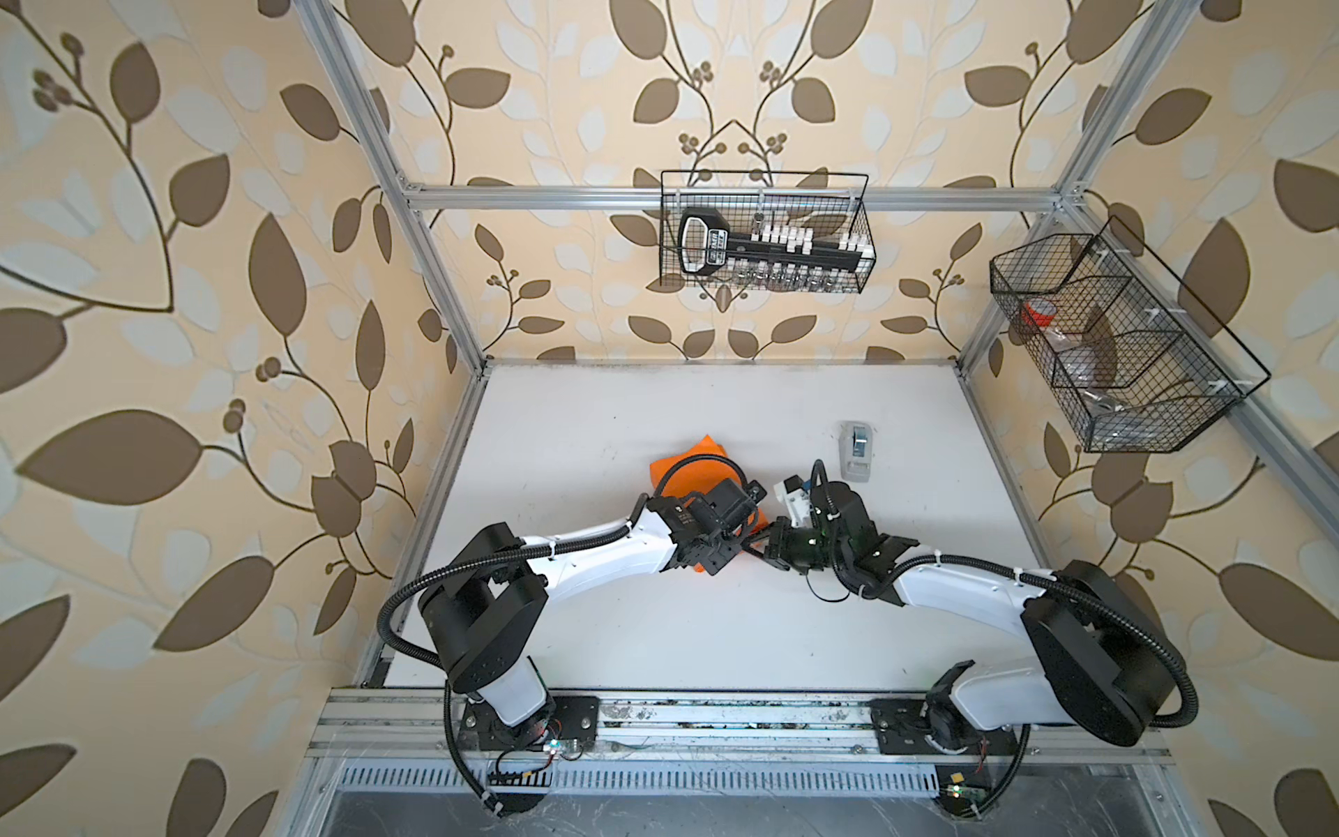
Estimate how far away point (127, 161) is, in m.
0.504
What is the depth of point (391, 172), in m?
0.893
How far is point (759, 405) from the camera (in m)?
1.184
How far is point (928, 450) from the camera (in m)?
1.058
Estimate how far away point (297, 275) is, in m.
0.729
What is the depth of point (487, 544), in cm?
47.2
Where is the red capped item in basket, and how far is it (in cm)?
(1037, 310), 88.8 cm
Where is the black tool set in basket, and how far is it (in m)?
(705, 245), 0.861 m
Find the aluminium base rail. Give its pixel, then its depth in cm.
(376, 742), 74.2 cm
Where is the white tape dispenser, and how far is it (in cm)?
(856, 437), 102.3 cm
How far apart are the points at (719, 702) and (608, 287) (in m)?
0.805
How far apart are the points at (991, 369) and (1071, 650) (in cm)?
89.4
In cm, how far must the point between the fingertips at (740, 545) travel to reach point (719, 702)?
23.6
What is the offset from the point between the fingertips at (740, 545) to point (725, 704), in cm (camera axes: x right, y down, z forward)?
-3.0, 22.6, -6.9
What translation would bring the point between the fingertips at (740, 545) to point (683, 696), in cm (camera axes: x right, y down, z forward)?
-9.4, 21.5, -6.6
